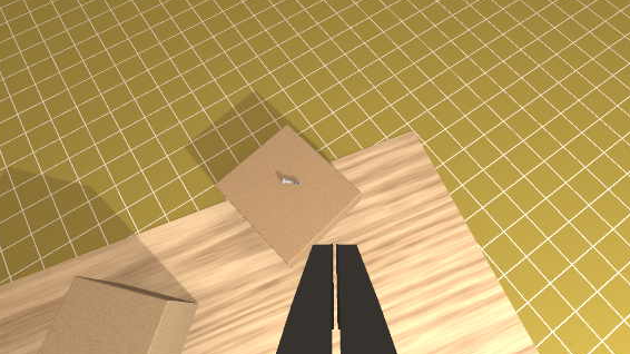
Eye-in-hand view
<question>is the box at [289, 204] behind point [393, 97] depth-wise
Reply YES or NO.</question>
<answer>NO</answer>
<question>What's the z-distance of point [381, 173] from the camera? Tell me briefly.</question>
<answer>Approximately 387mm.</answer>
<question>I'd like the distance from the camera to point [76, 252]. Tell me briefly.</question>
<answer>About 374mm.</answer>
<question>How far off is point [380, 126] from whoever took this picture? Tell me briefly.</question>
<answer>408mm, roughly.</answer>
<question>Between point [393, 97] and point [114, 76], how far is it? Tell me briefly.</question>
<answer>Close to 341mm.</answer>
